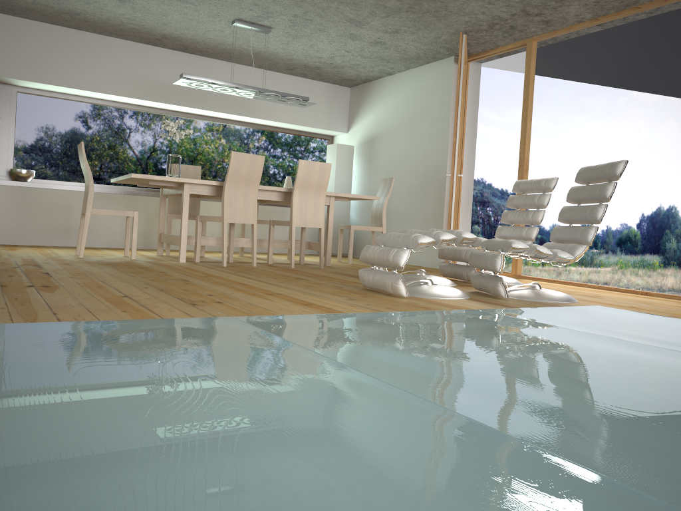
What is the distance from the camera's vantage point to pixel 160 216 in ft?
20.1

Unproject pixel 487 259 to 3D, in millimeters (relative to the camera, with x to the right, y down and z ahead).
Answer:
(977, 147, 3929)

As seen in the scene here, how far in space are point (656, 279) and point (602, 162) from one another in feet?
3.73

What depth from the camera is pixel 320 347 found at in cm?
198

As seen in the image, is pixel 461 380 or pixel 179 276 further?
pixel 179 276

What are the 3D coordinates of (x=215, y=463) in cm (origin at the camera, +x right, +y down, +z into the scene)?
(-21, 38, 99)

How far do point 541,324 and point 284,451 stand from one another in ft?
6.82

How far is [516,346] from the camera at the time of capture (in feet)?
7.30

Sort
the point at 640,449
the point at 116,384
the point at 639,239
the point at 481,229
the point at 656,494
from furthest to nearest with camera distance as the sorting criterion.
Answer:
the point at 481,229 > the point at 639,239 > the point at 116,384 > the point at 640,449 > the point at 656,494

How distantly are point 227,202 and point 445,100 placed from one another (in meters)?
3.03

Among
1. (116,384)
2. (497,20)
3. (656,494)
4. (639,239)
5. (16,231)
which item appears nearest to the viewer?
(656,494)

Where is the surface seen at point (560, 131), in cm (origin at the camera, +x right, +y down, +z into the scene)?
(212, -102, 567)

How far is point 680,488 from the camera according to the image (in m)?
1.00

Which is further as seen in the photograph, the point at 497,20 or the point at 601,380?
the point at 497,20

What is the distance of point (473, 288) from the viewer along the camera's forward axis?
4557mm

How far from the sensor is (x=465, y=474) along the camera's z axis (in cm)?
100

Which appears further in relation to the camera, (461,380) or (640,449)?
(461,380)

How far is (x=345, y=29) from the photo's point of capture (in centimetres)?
609

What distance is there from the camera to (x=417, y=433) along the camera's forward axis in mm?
1194

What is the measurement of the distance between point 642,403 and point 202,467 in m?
1.15

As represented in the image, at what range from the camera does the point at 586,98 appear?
5.44m

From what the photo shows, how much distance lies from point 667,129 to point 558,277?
63.3 inches

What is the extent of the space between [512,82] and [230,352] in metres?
21.5
